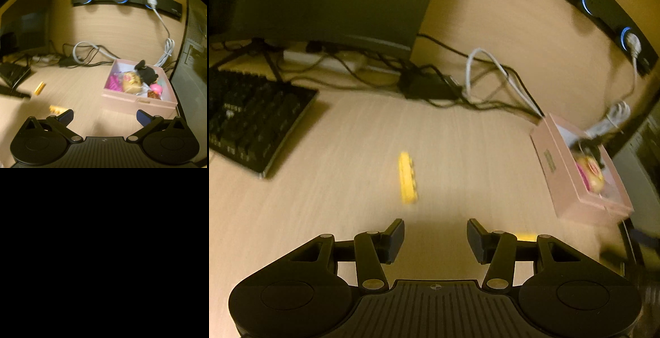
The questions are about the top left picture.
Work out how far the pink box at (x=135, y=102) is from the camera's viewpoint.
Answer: Roughly 22.7 centimeters.
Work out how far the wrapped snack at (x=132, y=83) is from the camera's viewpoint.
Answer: Roughly 24.8 centimeters.
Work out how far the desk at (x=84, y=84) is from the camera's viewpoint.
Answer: Roughly 32.7 centimeters.
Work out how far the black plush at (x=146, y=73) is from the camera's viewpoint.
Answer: Roughly 29.9 centimeters.
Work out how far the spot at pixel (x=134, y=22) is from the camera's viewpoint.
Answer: Roughly 34.9 centimeters.
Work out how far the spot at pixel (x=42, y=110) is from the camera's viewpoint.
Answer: Roughly 22.4 centimeters.
